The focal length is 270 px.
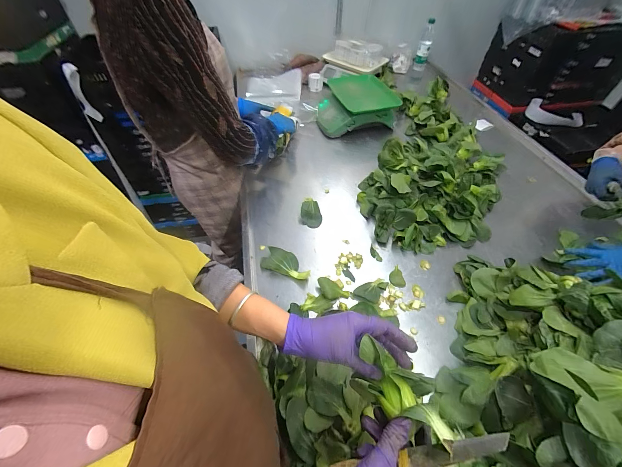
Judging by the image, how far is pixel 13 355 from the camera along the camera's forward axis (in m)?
0.13

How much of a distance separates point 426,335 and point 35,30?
5.286 ft

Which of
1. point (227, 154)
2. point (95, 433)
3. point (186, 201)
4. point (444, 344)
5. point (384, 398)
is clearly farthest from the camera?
point (186, 201)

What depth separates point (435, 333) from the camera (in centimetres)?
57.5

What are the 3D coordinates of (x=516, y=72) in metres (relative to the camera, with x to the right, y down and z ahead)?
(1.127, -0.887, 1.476)

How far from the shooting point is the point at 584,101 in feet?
5.12

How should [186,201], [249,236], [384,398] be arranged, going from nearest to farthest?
1. [384,398]
2. [249,236]
3. [186,201]

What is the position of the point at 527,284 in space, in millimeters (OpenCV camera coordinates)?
(393, 92, 488)

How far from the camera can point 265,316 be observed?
367 millimetres

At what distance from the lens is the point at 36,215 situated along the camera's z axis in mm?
168

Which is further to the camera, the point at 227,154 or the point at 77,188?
the point at 227,154

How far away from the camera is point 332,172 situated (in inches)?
37.60

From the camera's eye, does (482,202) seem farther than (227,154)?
Yes

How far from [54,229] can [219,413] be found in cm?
17.6

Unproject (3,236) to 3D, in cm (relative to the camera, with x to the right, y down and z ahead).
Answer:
(-16.7, 0.1, 14.6)

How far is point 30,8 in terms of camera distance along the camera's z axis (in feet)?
3.07

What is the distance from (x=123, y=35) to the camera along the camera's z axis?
1.535 feet

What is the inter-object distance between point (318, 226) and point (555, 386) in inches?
21.76

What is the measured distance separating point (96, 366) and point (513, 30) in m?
2.00

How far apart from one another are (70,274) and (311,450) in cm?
42.6

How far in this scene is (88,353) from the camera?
14.7cm

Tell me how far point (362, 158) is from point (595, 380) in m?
0.83

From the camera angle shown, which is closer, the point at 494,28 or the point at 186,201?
the point at 186,201
